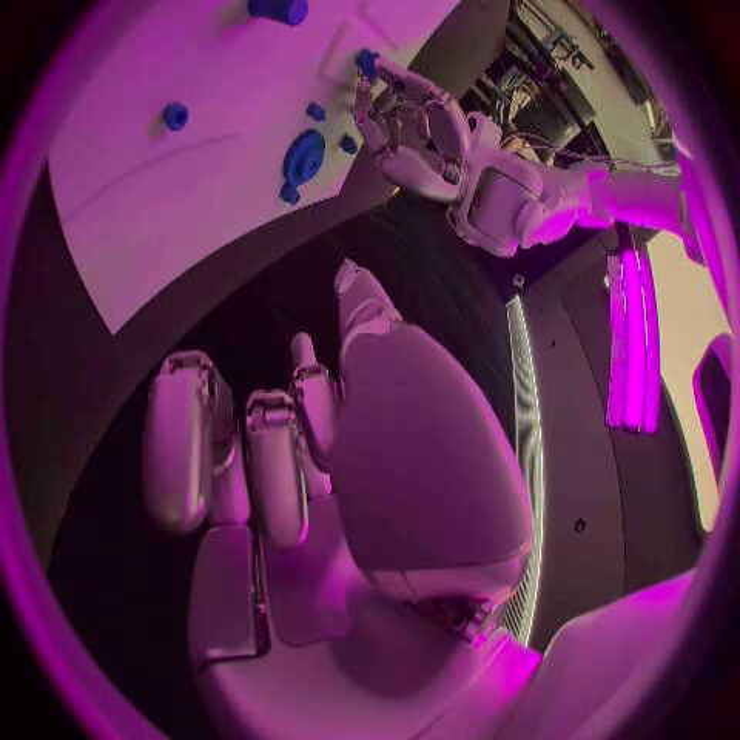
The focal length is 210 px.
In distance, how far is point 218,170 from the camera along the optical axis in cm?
11.8

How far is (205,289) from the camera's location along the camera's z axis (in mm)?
218

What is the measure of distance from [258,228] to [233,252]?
1.69 inches

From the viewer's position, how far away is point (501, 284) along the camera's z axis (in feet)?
7.03

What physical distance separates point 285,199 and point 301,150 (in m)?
0.06

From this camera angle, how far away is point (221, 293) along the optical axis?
0.841ft

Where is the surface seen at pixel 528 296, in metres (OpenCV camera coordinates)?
(2.006, -0.720, 2.023)

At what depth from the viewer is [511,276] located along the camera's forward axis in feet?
6.84

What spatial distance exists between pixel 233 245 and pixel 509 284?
2829mm

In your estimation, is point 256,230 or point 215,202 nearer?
point 215,202

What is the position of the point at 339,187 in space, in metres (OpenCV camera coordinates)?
(-0.047, -0.278, 0.336)

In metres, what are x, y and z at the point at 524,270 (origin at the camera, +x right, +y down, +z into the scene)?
(1.984, -0.985, 2.004)

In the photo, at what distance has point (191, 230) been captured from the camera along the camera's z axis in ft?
0.45

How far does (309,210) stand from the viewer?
31.8cm

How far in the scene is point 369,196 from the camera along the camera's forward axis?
1.686ft

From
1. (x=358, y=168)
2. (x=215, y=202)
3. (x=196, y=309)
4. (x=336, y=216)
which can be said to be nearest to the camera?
(x=215, y=202)

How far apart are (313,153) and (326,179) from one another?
101 millimetres

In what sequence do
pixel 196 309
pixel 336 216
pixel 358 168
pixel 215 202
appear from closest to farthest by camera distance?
pixel 215 202, pixel 196 309, pixel 358 168, pixel 336 216

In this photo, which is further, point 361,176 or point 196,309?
point 361,176

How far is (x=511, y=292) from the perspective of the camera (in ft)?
7.04

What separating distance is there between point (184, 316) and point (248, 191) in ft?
0.49

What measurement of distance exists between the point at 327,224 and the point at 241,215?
28.4cm

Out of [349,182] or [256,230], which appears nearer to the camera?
[256,230]
